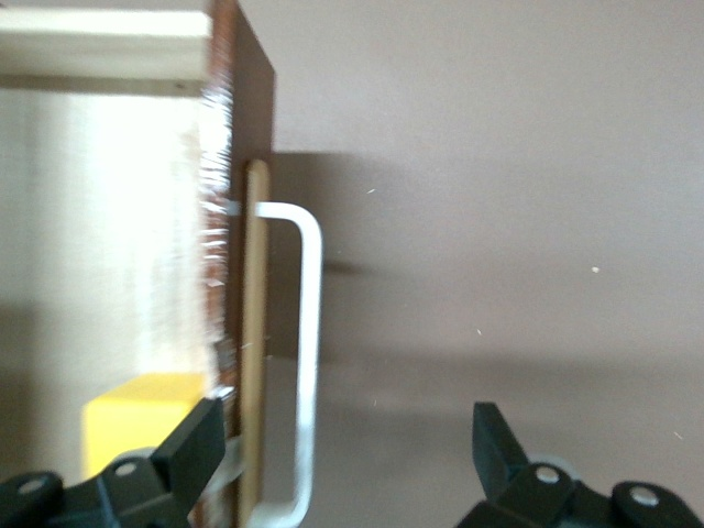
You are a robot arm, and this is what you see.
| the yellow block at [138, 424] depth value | 19.5 cm. |
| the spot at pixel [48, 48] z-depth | 20.4 cm. |
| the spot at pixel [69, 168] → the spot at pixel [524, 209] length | 31.1 cm. |
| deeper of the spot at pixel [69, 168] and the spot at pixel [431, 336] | The spot at pixel [431, 336]. |
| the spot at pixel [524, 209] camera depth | 33.7 cm. |
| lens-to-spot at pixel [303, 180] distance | 35.4 cm. |
